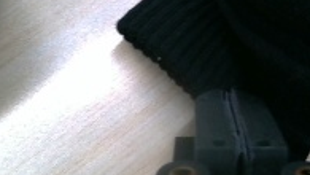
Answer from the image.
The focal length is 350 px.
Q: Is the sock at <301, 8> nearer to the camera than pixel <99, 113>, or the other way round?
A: The sock at <301, 8> is nearer the lens.
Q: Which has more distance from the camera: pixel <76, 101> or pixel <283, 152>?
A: That's pixel <76, 101>.
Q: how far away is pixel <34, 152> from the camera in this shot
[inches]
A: Close to 4.2 inches.
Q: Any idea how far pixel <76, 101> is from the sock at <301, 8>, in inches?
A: ~2.8 inches
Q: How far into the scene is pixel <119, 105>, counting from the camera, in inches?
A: About 4.5 inches from the camera.
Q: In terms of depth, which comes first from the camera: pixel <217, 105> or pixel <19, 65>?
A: It's pixel <217, 105>.
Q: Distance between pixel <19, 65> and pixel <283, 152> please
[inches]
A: About 3.3 inches, straight-line.
